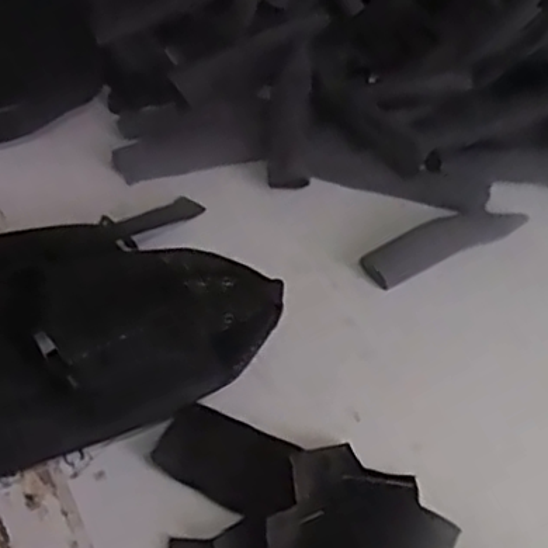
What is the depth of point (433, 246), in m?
0.650
